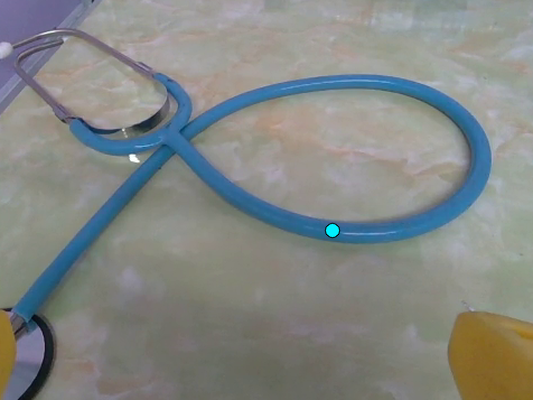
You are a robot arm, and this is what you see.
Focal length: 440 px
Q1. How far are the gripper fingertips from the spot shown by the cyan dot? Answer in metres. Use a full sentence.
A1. From the fingertips, the distance to the spot shown by the cyan dot comes to 0.105m.

